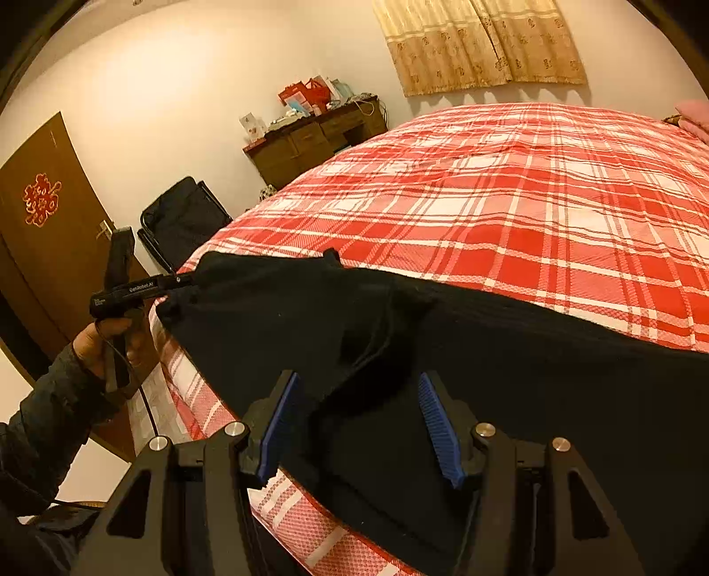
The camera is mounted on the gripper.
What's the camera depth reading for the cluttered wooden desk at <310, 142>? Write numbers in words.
One hundred sixty-six centimetres.

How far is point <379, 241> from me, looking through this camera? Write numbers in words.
Twenty-nine centimetres.

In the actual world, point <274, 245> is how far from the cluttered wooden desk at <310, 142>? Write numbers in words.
One hundred sixty-eight centimetres.

